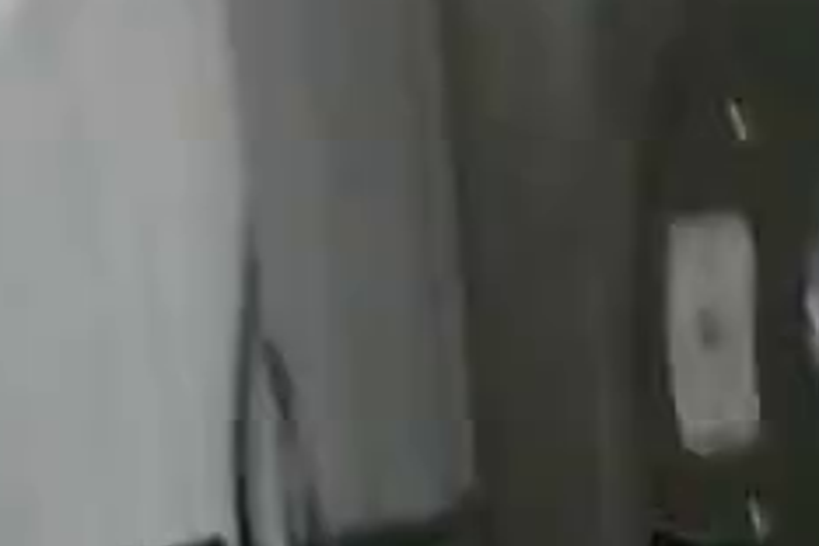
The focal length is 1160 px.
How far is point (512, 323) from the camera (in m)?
0.415
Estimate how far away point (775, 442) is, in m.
0.457
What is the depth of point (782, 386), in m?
0.454
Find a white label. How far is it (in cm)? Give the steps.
Pixel: (712, 236)
Edge pixels: (708, 214), (714, 452)
Size in the image = √((714 - 708)² + (452 - 214)²) = 238 px
Real size ≈ 9.2 cm
Depth = focal length × real size / size in the image = 1160 × 9.2 / 238 = 44.8 cm
